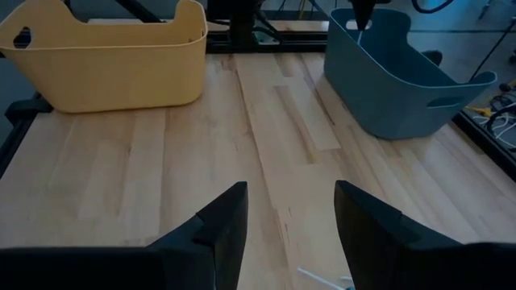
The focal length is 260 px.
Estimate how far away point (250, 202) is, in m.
0.34
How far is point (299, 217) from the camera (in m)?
0.33
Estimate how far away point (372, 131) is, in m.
0.44
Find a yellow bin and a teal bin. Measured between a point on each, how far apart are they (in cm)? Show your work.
Yellow bin: pixel (97, 67), depth ≈ 35.6 cm
Teal bin: pixel (401, 97), depth ≈ 36.6 cm
Offset in the image plane ≈ 42.2 cm
Depth offset = 36.6 − 35.6 = 1.0 cm
Total distance = √(offset in the image plane² + depth offset²) = √(42.2² + 1.0²) = 42.2 cm
